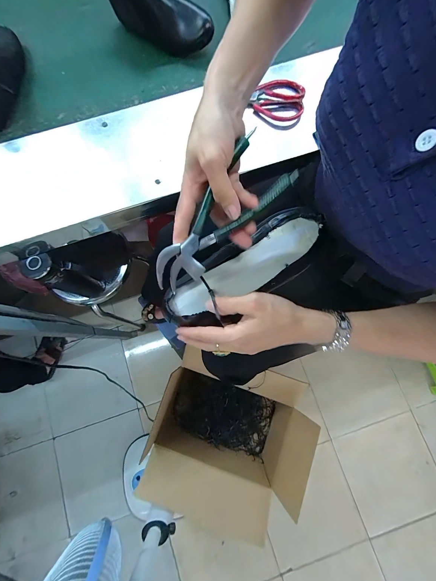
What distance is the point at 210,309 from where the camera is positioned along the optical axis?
0.28 metres

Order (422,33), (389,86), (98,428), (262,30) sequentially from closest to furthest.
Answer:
(422,33), (389,86), (262,30), (98,428)

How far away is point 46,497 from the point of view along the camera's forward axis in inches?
39.80

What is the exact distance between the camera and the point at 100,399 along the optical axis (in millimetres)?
1194

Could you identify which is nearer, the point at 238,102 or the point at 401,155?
the point at 401,155

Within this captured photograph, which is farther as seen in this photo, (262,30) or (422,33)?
(262,30)

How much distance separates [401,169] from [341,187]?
5.1 cm

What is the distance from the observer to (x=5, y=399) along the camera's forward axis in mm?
1145

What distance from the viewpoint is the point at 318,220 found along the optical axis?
0.33 meters

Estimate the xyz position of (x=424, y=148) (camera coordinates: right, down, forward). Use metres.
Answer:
(0.142, -0.098, 0.163)

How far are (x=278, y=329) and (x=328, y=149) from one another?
0.18 meters

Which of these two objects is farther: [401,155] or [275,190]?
[275,190]

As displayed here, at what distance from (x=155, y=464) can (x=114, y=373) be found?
53.0cm

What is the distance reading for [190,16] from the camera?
50.7 cm

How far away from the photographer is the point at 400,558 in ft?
3.33

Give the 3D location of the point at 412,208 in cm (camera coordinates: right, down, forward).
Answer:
(14.8, -6.2, 18.0)

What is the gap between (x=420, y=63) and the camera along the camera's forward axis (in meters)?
0.14

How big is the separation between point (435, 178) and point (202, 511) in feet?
4.01

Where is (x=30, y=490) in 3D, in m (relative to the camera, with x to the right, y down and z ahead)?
(-0.818, 0.872, 1.029)

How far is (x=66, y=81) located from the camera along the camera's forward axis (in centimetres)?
58.5

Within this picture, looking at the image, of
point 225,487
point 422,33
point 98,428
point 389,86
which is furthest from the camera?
point 98,428

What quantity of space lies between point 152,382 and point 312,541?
101.8 centimetres

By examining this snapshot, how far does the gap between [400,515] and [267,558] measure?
619 mm
